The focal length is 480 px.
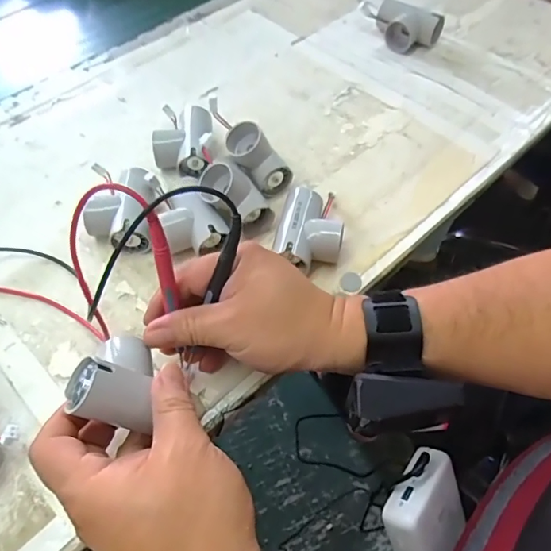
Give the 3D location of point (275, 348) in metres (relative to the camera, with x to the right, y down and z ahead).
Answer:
(0.000, 0.046, 0.296)

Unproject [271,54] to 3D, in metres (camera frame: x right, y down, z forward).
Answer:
(-0.005, -0.265, 0.587)

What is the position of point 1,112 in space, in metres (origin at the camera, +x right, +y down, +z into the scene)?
(-0.298, -0.178, 0.533)

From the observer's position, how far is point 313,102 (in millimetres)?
537

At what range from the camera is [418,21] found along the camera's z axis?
57.5 centimetres

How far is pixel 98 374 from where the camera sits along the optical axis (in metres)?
0.269

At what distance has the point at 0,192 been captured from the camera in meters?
0.468

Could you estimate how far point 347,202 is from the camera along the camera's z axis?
0.448 meters

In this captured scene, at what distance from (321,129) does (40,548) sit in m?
0.436

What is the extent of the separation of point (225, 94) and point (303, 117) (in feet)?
0.310

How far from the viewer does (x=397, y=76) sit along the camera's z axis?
0.556 metres

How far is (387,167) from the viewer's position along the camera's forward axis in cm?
47.5

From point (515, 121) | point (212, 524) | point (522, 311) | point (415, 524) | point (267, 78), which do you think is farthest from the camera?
point (267, 78)

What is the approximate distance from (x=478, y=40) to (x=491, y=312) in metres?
0.441

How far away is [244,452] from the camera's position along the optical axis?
105.5 cm

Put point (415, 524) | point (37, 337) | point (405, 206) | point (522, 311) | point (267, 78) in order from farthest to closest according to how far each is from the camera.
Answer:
point (267, 78) → point (405, 206) → point (37, 337) → point (415, 524) → point (522, 311)

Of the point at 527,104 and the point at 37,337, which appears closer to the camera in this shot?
the point at 37,337

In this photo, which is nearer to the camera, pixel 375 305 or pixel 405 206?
pixel 375 305

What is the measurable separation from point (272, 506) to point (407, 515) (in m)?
0.745

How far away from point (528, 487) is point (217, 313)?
0.220m

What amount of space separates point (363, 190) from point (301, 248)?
0.382 ft

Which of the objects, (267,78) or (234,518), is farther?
(267,78)

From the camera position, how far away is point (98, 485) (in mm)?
233
